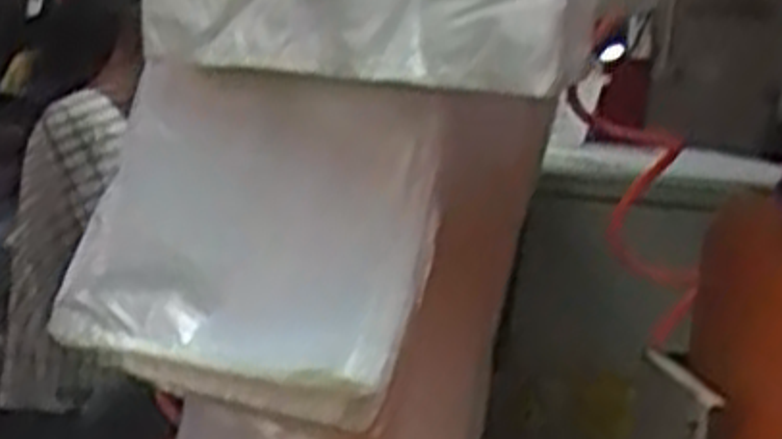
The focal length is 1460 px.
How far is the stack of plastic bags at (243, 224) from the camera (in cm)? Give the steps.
Endpoints: (99, 199), (429, 271)
Real size: about 19.4 cm
Apparent size = sqrt((429 - 99)^2 + (271 - 199)^2) = 338 px
Distance from the camera = focal length * real size / apparent size = 1460 * 19.4 / 338 = 83.8 cm
